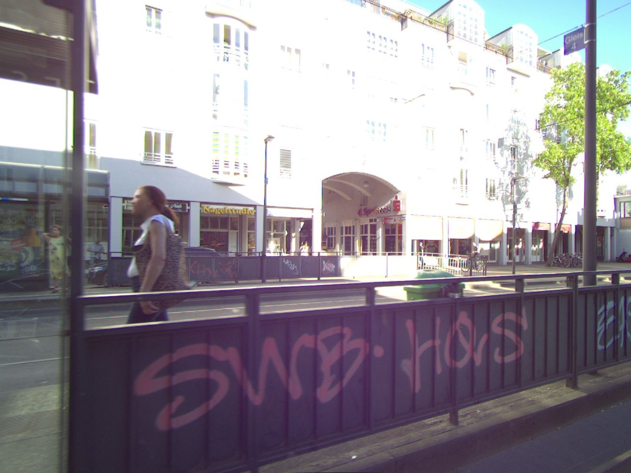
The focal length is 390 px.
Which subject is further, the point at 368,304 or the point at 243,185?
the point at 243,185

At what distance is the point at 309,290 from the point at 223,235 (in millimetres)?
13907

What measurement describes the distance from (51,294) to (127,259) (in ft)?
23.9

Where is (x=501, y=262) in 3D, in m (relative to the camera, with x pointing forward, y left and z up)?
(29.49, -14.47, -1.94)

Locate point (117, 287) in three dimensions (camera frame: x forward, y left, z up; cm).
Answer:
(940, 464, -117)

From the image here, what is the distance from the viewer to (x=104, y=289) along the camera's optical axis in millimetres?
9108

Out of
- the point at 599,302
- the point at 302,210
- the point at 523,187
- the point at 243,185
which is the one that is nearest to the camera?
the point at 599,302

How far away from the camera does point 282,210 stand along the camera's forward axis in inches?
843

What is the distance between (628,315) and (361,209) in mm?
26213

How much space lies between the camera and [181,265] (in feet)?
9.07

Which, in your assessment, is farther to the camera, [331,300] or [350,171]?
[350,171]

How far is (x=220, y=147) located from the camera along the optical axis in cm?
1949

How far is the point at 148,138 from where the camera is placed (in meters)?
21.9

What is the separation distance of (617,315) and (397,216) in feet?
72.6

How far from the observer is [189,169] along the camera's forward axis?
18998mm

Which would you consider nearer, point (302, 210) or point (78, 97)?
point (78, 97)

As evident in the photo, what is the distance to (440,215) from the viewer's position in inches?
1061

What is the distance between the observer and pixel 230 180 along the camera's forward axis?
1989 cm

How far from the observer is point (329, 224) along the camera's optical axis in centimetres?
3609

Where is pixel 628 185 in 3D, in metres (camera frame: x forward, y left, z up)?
(40.62, -34.27, 5.43)

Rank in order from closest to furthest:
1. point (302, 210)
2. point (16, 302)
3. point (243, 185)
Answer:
point (16, 302) < point (243, 185) < point (302, 210)

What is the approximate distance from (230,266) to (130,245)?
9.69 m

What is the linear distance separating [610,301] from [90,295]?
9.48 metres
